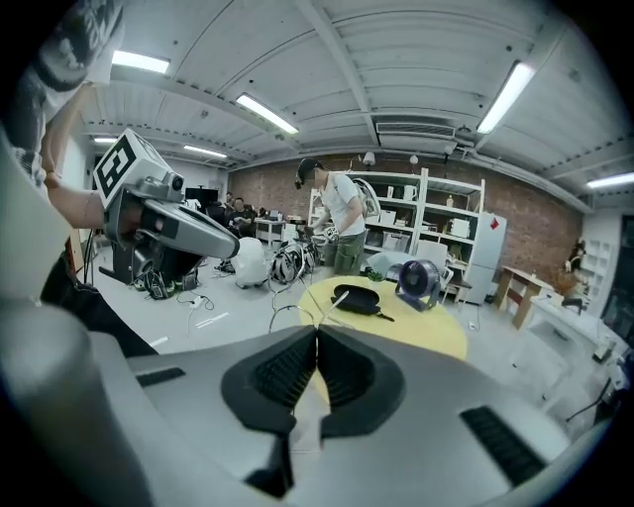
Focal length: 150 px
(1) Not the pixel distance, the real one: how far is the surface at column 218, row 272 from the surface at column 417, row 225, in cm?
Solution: 319.2 centimeters
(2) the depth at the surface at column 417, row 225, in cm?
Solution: 203.5 centimeters
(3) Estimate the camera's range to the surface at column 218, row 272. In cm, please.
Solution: 209.9 centimeters
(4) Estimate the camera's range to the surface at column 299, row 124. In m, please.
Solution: 2.399 meters
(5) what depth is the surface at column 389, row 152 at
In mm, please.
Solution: 2540 millimeters
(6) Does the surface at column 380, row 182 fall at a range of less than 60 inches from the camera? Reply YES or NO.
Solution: NO
